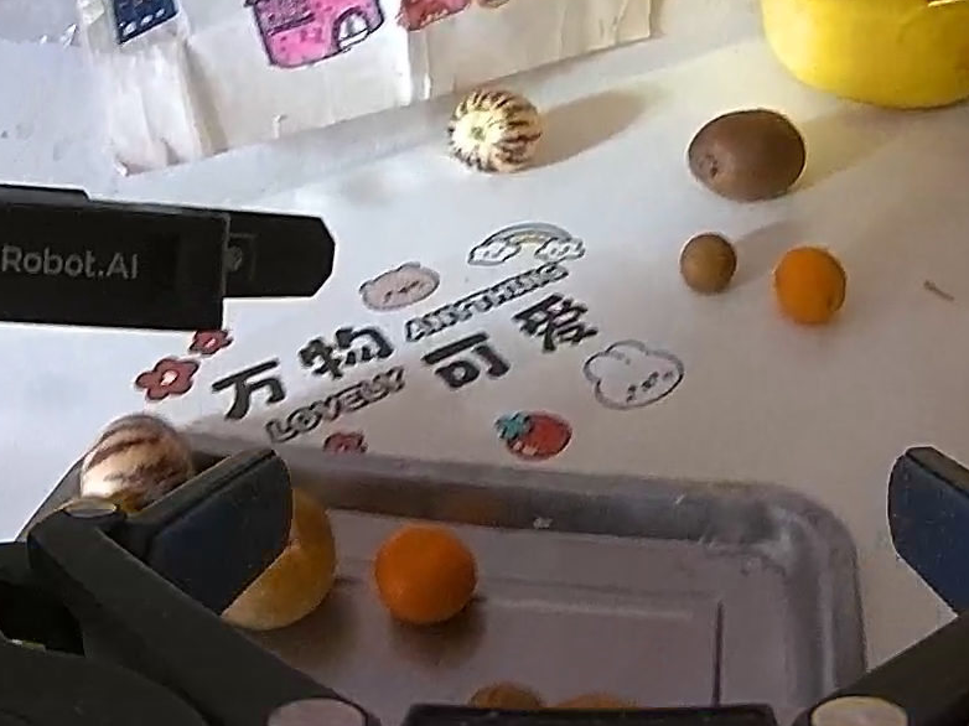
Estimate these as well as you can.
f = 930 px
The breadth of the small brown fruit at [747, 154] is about 64 mm.
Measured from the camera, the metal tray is 302 mm away.
